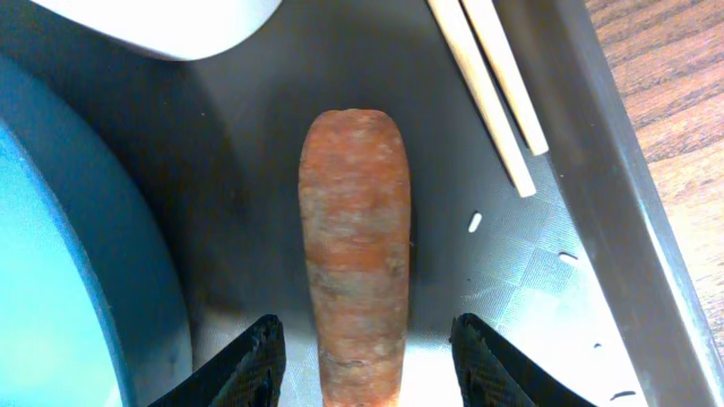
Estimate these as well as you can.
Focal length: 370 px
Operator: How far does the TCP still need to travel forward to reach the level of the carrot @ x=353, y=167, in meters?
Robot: About 0.013 m.
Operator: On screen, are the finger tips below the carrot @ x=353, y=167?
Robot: Yes.
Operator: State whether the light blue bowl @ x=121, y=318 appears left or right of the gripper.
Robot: That's left.
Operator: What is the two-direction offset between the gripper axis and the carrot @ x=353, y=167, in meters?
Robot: Move the gripper 0.002 m to the left and 0.041 m up.
